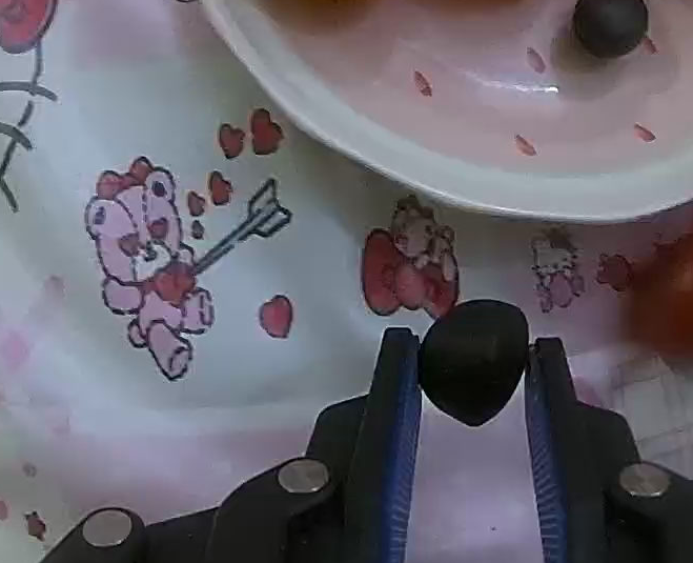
- range to the dark grape at (474,361): 112 millimetres
- pixel (5,378) distance from lens: 142 millimetres
- distance between the dark grape at (474,361) and the plate at (362,138): 59 millimetres
